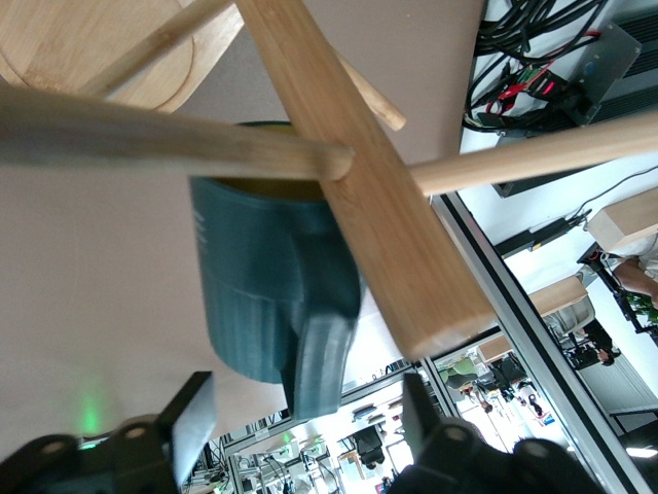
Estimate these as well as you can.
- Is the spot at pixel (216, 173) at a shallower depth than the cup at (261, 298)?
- yes
